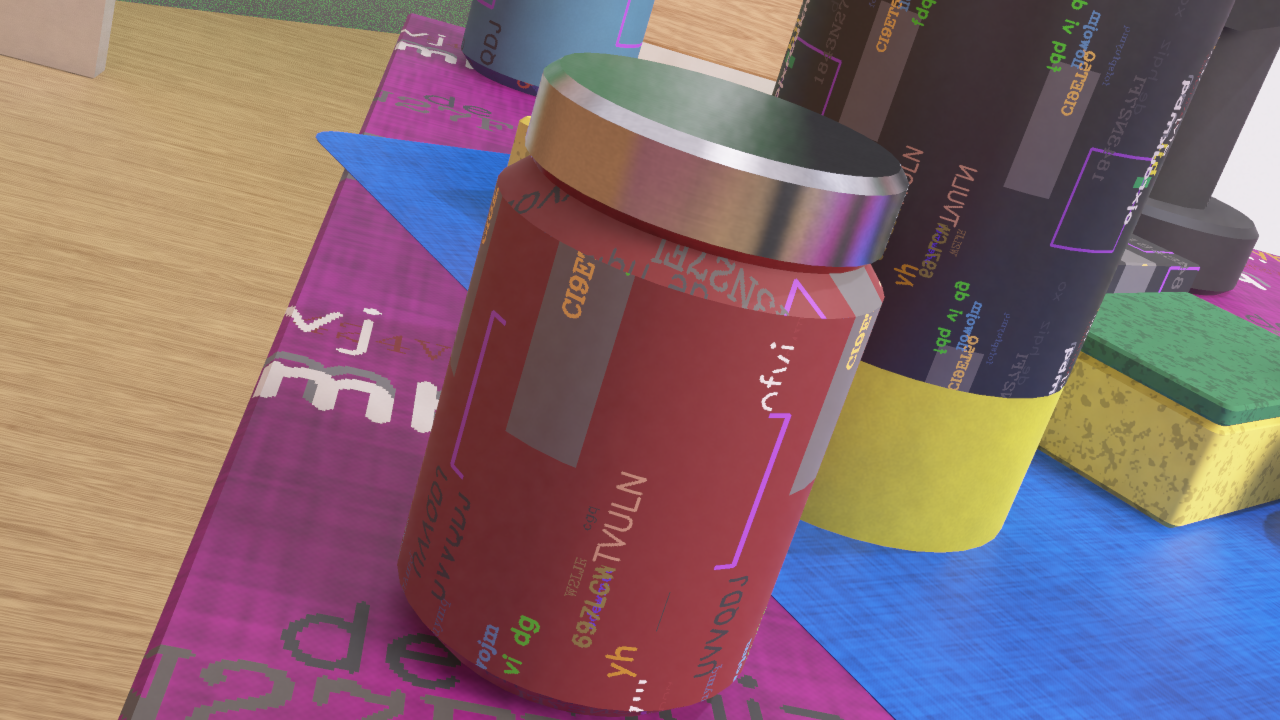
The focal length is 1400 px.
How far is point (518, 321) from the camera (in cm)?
20.3
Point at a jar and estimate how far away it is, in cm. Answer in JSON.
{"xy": [644, 383], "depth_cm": 19.6}
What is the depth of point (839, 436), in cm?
30.5
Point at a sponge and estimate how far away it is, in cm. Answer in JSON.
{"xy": [1172, 408], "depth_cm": 37.0}
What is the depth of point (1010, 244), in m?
0.29
